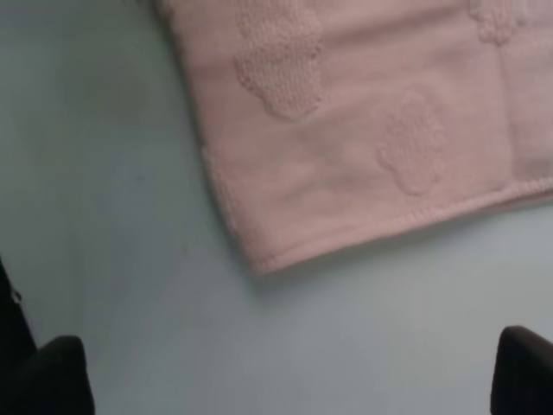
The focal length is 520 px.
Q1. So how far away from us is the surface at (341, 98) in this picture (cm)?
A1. 20.1 cm

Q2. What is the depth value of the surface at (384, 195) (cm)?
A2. 21.0 cm

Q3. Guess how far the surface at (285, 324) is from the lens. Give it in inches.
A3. 9.0 in

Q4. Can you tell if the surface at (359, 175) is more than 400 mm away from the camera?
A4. nope

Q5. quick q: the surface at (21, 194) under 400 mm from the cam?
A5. yep

